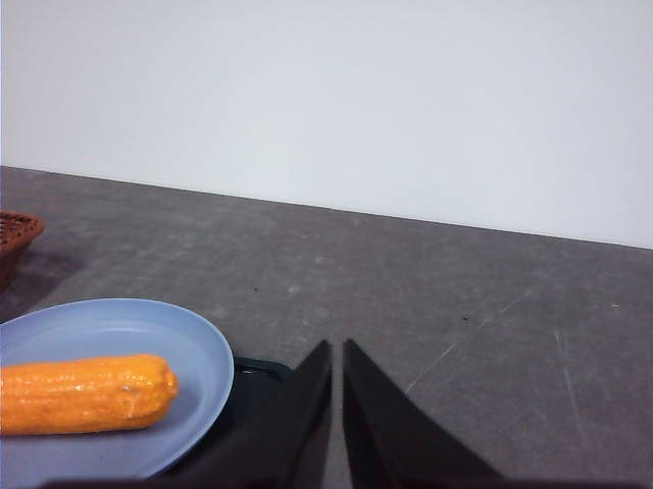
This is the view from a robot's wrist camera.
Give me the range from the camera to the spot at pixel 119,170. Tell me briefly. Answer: It's about 77.1 cm away.
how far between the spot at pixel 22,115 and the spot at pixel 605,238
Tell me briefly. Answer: I'd say 95.7 cm.
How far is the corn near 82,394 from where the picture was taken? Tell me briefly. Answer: Close to 28.0 cm.
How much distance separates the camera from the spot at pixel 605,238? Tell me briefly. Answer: I'd say 73.1 cm.
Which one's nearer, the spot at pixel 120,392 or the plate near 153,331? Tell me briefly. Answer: It's the spot at pixel 120,392.
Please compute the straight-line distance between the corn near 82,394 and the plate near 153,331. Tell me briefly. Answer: Roughly 11.2 cm.
